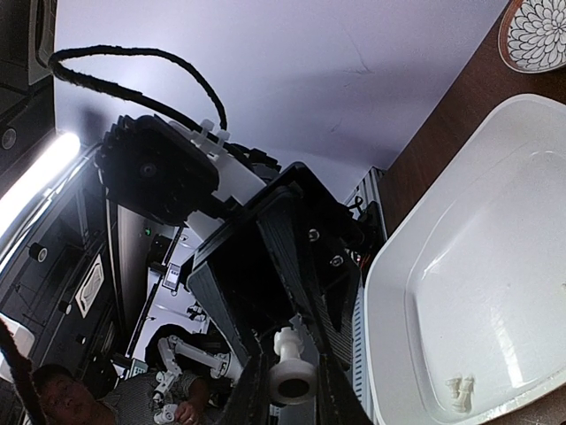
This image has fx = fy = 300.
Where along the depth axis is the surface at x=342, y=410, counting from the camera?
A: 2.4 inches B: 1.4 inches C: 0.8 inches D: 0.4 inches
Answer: A
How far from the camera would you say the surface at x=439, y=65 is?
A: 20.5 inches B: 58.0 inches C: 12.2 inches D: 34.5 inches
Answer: A
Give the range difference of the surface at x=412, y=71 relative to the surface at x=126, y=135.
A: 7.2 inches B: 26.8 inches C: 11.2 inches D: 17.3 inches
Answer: D
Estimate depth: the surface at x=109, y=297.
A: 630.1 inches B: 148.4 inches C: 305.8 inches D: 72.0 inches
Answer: B
